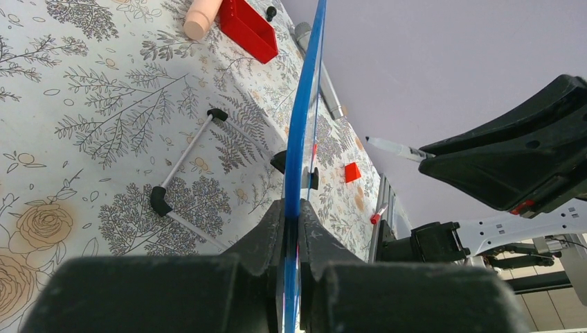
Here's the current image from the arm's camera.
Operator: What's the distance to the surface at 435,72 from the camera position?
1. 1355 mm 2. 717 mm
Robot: 2. 717 mm
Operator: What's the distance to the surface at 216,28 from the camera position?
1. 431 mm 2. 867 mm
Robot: 1. 431 mm
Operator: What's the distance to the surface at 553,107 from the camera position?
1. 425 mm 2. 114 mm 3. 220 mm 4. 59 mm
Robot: 3. 220 mm
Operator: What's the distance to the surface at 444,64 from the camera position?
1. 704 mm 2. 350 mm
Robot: 1. 704 mm
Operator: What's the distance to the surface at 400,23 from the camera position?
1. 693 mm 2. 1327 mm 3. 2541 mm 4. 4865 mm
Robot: 1. 693 mm
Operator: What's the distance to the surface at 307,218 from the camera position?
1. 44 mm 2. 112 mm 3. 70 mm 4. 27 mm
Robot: 2. 112 mm
